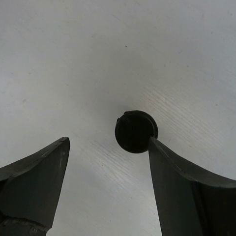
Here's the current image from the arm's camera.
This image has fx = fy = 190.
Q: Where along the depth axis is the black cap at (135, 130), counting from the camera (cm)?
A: 17.9 cm
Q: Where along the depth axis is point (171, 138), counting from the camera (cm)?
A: 27.8 cm
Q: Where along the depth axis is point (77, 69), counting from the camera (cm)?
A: 29.6 cm
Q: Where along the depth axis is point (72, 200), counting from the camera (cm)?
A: 30.0 cm
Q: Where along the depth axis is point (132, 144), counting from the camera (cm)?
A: 18.0 cm
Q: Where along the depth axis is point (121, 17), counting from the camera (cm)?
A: 28.5 cm
